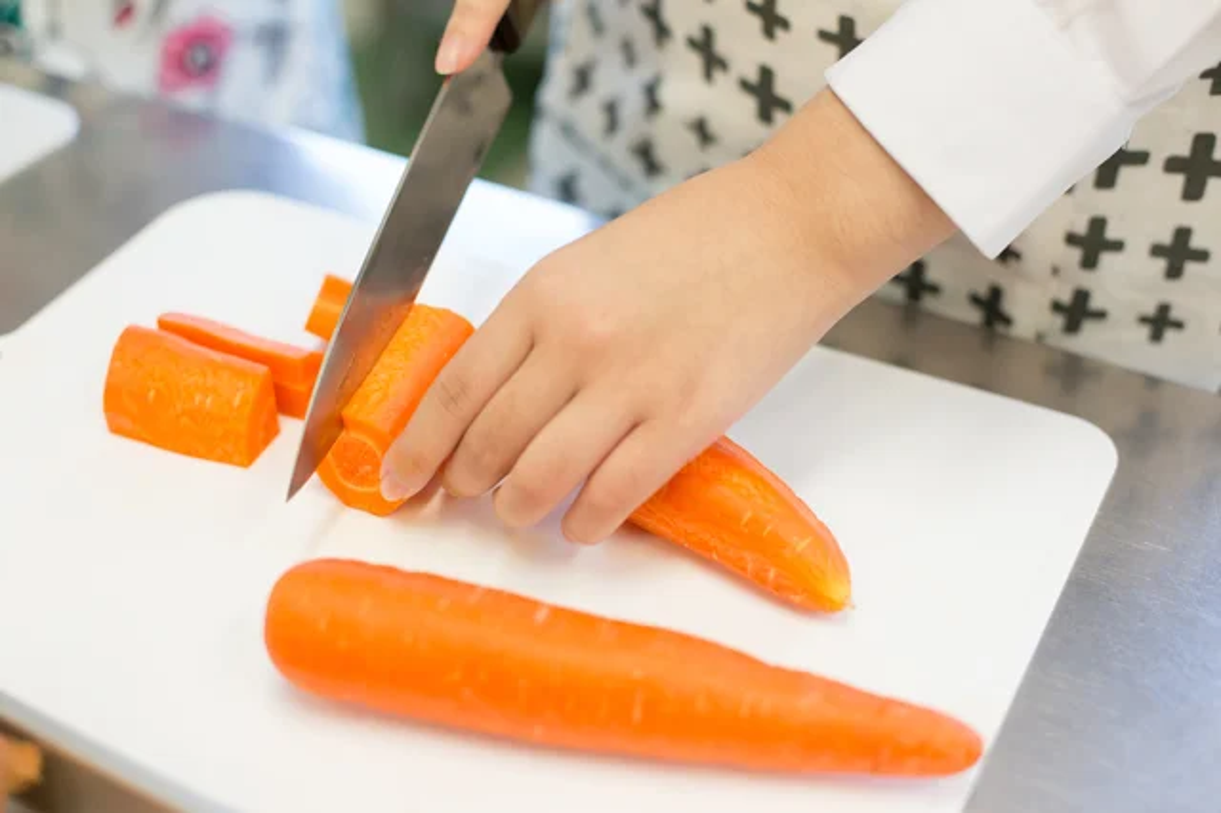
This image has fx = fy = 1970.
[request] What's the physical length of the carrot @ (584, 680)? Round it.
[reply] I'd say 18 centimeters.
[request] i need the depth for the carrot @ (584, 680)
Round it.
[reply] Roughly 49 centimeters.
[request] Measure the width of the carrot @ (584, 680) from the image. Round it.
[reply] Approximately 3 centimeters.
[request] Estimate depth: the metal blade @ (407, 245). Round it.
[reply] That's 56 centimeters.
